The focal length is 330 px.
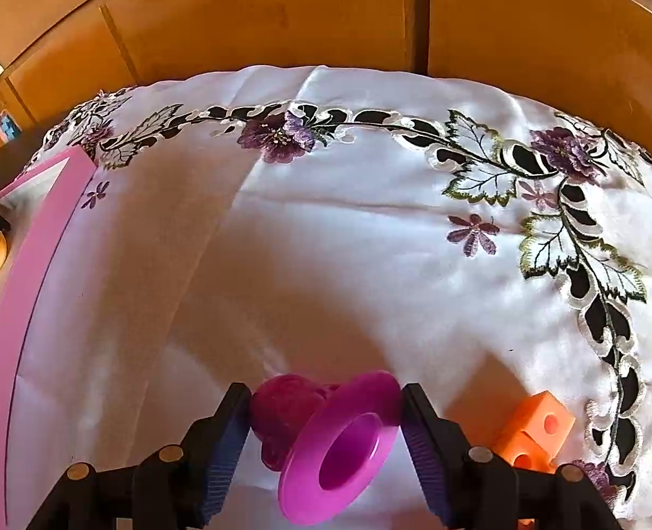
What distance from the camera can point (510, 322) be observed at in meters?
0.132

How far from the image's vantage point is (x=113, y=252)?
6.89 inches

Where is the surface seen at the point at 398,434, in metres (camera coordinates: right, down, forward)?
(0.028, 0.064, 0.113)

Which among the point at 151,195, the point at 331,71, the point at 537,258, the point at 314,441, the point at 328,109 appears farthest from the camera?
the point at 331,71

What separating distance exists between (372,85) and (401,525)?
0.950ft

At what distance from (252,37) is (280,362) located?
352mm

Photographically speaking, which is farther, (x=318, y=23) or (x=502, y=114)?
(x=318, y=23)

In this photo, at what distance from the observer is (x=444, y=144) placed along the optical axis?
194 millimetres

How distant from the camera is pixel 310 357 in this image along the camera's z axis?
0.133 m

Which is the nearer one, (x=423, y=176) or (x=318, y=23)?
(x=423, y=176)

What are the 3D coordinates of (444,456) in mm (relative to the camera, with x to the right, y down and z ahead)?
(30, 47, 69)

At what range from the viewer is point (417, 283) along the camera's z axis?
146 millimetres

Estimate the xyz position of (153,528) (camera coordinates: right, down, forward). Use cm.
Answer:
(-3.5, 5.1, 4.3)

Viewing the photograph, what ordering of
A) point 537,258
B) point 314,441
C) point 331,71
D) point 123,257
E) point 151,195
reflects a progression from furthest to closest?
point 331,71, point 151,195, point 123,257, point 537,258, point 314,441

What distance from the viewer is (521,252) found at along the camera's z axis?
149 millimetres

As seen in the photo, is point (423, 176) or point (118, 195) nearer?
point (423, 176)

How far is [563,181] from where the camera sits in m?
0.171

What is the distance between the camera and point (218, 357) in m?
0.135

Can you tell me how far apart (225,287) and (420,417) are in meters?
0.107

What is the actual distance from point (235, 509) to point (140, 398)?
67 millimetres

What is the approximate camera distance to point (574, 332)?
0.406ft

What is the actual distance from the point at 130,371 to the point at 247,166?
0.451 feet

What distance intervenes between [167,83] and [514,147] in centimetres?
36.7
